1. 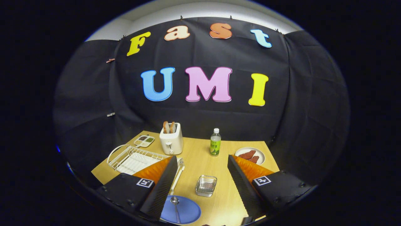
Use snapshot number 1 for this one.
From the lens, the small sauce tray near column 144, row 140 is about 28.6 inches away.
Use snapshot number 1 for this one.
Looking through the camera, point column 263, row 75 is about 26.3 inches away.
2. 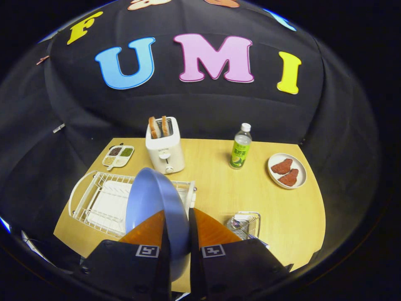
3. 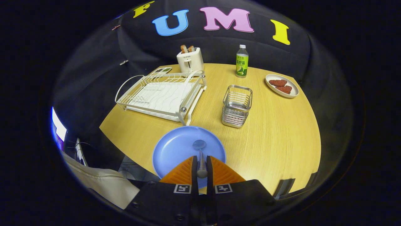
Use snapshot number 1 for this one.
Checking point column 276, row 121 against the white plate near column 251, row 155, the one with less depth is the white plate near column 251, row 155.
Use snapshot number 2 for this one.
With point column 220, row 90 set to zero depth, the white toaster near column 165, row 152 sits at -6.1 inches.
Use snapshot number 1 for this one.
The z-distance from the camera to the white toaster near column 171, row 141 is 22.2 inches.
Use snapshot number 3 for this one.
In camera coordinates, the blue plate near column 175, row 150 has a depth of 10.0 inches.
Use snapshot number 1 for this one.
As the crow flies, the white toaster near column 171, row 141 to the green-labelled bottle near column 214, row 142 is 9.8 inches.
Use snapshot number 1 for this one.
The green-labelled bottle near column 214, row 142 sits 22.1 inches from the camera.
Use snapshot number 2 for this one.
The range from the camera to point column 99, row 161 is 22.9 inches.
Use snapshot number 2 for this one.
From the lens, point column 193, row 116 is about 27.6 inches away.
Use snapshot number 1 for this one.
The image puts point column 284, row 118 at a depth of 29.8 inches.
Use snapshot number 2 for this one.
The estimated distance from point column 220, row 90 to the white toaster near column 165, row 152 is 17.0 inches.
